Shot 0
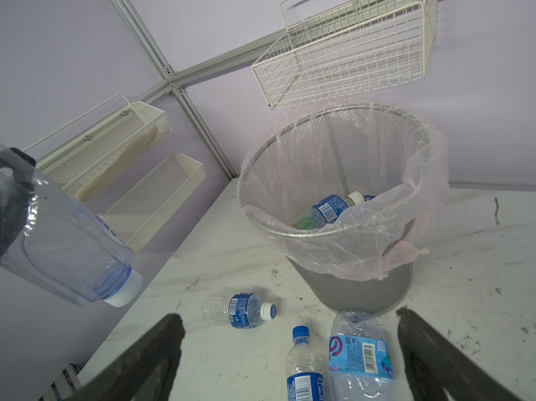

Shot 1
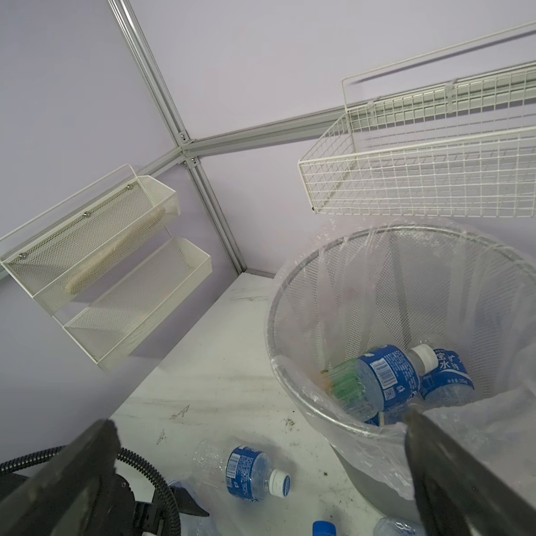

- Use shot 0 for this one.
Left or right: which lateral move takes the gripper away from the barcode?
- left
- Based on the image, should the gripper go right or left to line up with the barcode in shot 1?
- right
